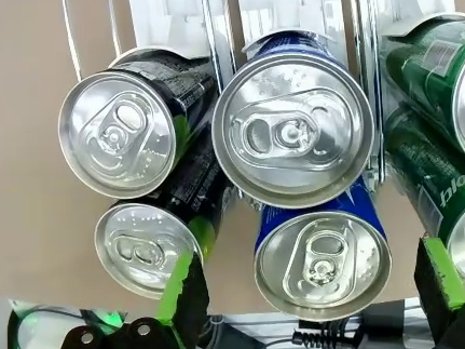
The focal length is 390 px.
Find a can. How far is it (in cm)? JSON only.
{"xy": [293, 120], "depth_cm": 12.3}
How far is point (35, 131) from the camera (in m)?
0.28
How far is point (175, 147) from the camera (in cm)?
14.4
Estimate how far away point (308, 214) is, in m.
0.13
